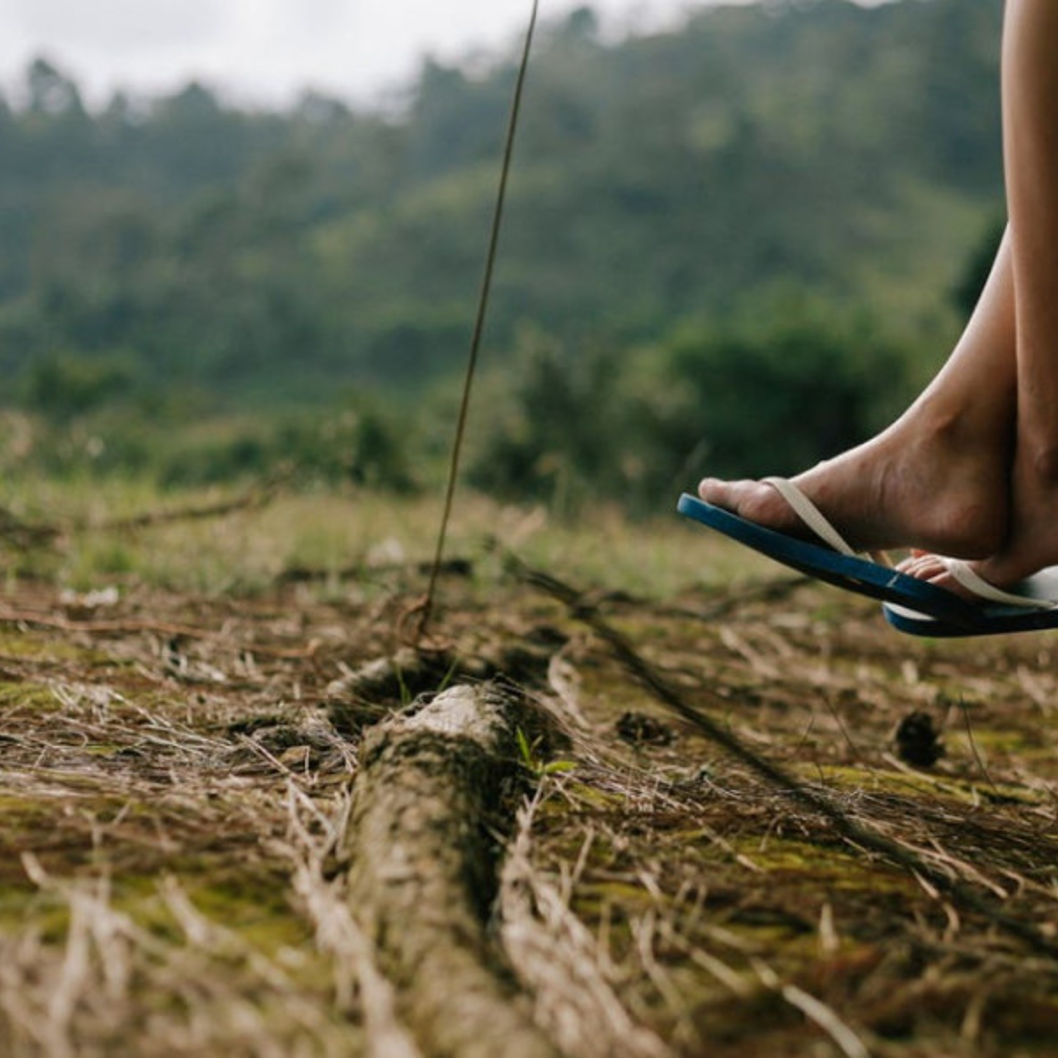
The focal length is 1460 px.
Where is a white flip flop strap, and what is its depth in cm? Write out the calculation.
Location: (991, 591)
Edges: (944, 563), (1051, 609)
Size in the image = √((1051 - 944)² + (609 - 563)²) = 116 px
True size ≈ 9.0 cm
Distance = focal length · true size / size in the image = 1460 · 9.0 / 116 = 113.3 cm
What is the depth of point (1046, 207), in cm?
95.4
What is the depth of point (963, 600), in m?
1.12
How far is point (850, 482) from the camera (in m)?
1.14
